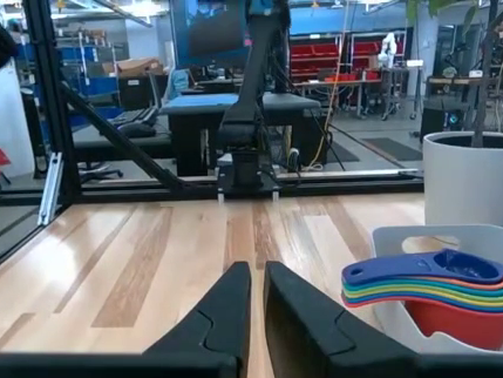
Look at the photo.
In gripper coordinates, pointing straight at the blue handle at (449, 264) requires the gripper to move down.
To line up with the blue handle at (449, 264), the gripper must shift right.
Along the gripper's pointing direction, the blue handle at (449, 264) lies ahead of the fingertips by 0.20 m.
